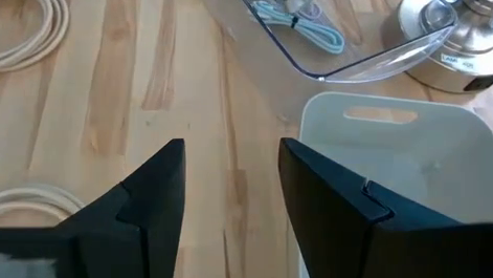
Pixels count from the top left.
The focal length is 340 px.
what sideways move puts the gripper in line with the beige bin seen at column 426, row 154 (millimetres)? -> right by 183
Suppose you drive the end effector forward by 300mm. Would you still come up short of the beige bin? -> No.
